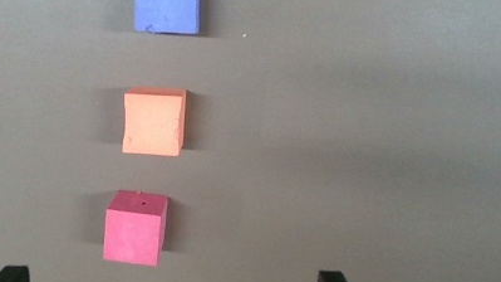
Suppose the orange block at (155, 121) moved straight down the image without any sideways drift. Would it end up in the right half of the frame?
no
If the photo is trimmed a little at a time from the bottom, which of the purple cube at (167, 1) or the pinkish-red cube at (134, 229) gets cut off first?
the pinkish-red cube
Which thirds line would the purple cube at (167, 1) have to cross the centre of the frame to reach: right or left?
right
